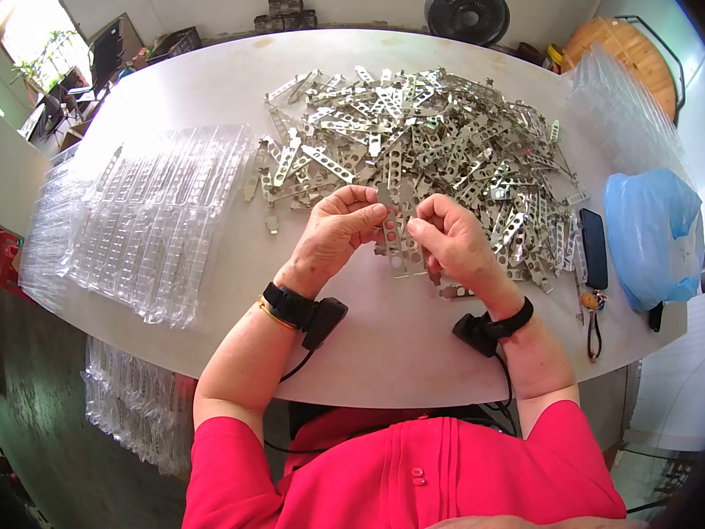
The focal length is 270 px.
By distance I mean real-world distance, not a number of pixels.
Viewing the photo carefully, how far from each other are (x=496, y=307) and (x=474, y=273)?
53 mm

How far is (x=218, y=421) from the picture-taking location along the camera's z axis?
24.2cm

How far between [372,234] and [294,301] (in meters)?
0.131

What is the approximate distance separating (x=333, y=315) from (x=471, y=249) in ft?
0.585

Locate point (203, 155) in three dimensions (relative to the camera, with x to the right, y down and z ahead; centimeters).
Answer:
(-26.5, -19.1, 40.2)

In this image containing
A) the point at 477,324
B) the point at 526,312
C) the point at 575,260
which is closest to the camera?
the point at 526,312

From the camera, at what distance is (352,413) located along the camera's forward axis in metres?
0.411

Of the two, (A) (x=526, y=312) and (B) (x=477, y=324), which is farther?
(B) (x=477, y=324)

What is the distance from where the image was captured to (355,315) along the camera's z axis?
370mm

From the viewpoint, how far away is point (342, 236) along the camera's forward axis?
0.308 metres

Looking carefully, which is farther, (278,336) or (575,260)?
(575,260)

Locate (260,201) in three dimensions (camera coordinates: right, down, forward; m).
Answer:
(-0.152, -0.104, 0.421)

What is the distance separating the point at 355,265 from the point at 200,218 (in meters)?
0.253

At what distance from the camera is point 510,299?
27.0cm

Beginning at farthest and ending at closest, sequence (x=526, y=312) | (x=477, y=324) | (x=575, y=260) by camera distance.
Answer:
(x=575, y=260) > (x=477, y=324) > (x=526, y=312)

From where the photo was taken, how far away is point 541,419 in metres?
0.248

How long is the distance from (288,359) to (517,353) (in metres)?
0.301

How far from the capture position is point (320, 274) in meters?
0.324

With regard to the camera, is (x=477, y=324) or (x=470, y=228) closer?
(x=470, y=228)

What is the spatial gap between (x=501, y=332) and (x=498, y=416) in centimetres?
21.1

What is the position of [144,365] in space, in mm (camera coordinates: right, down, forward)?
(-517, 265, 497)

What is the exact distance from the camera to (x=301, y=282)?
0.312 metres

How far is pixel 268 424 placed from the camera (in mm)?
625
